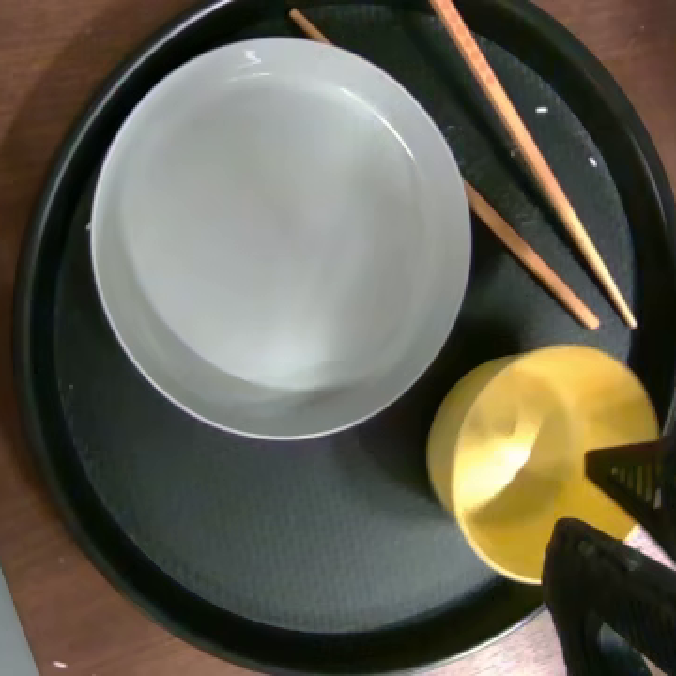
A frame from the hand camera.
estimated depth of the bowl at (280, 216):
30.3 centimeters
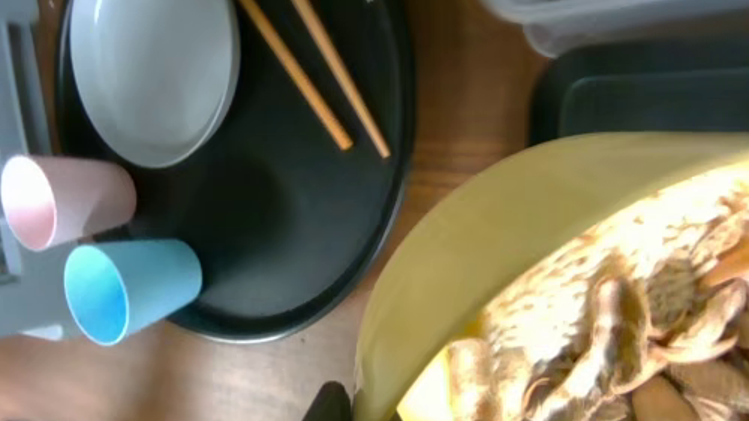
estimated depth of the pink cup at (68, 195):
37.8 centimeters
